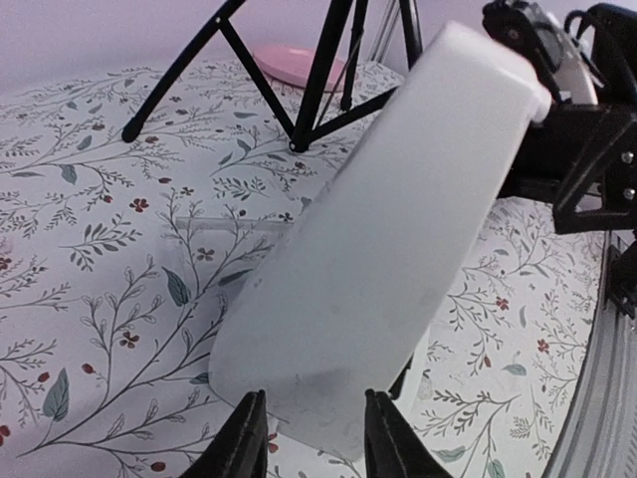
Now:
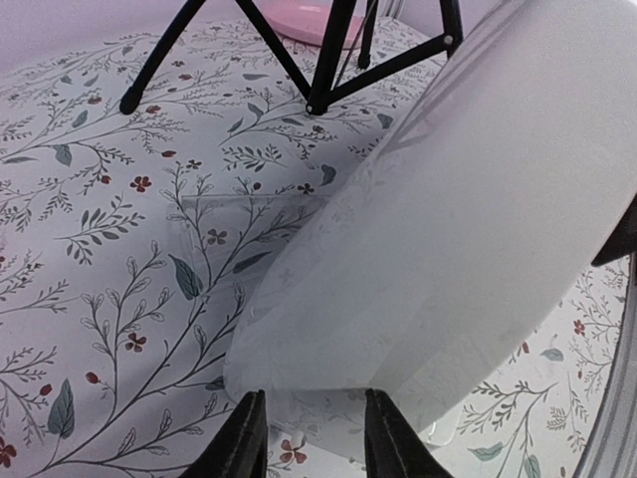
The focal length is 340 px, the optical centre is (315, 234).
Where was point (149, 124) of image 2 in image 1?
[148, 153]
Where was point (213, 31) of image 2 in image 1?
[208, 70]
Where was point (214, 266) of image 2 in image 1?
[202, 279]
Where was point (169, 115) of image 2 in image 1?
[166, 145]
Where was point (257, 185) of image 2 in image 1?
[242, 212]
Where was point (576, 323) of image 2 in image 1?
[540, 342]
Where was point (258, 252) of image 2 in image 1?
[241, 269]
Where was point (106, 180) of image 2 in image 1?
[108, 200]
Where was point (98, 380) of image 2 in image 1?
[92, 371]
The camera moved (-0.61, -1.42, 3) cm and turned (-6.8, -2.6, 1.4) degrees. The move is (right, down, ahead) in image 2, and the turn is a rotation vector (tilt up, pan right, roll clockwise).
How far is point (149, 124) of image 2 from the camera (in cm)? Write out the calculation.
Same point in image 1: (148, 153)
Lens distortion: too large to triangulate
Depth by eye ≈ 27.6 cm
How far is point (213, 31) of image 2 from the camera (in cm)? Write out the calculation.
Same point in image 1: (208, 70)
Lens distortion: too large to triangulate
Depth by eye ≈ 43.8 cm
